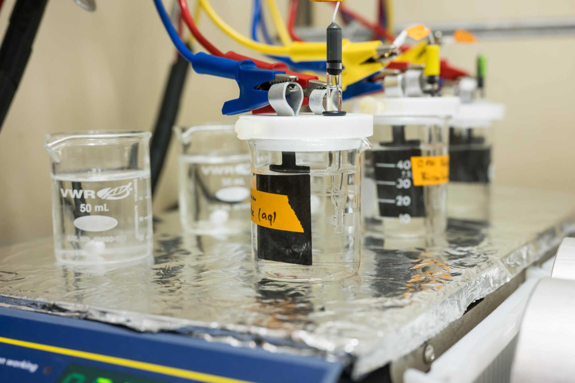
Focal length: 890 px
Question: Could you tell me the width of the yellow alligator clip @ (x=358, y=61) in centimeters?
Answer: about 1.9 cm

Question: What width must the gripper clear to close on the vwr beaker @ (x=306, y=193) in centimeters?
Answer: about 4.2 cm

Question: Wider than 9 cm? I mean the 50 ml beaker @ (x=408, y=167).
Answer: no

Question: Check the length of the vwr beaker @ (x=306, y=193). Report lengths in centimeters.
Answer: about 6.3 cm

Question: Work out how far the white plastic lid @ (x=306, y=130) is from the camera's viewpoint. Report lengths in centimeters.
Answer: about 31.6 cm

